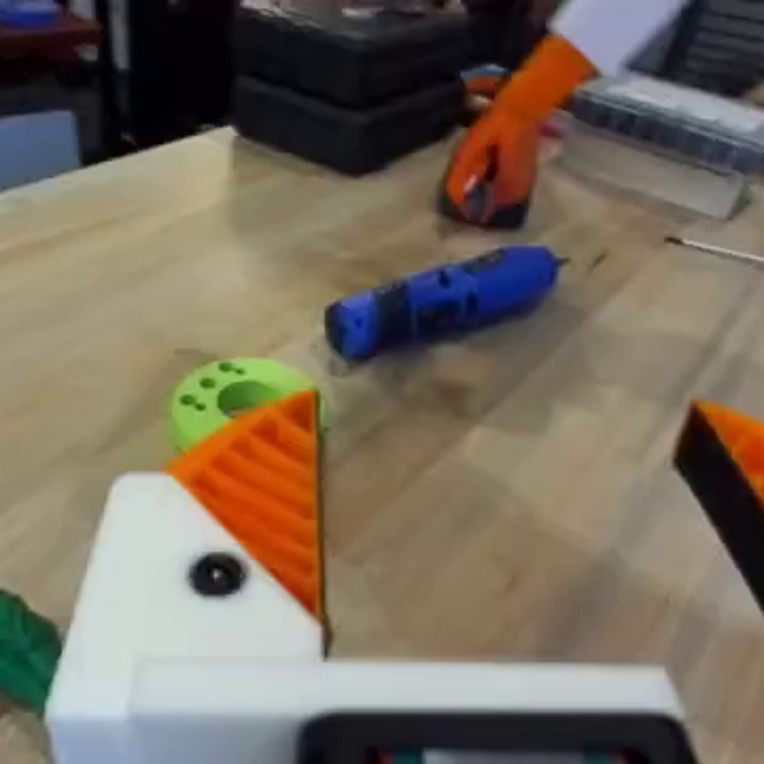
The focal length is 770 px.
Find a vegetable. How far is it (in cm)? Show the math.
Location: (18, 641)
Edge pixels: (0, 692), (34, 612)
Apparent span = sqrt((34 - 0)**2 + (692 - 612)**2) = 87 px
Physical span ~ 3.2 cm
Depth = focal length * physical span / apparent span = 770 * 3.2 / 87 = 28.3 cm
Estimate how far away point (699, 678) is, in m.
0.349
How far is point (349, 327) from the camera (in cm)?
49.0
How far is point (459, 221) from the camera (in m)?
0.707
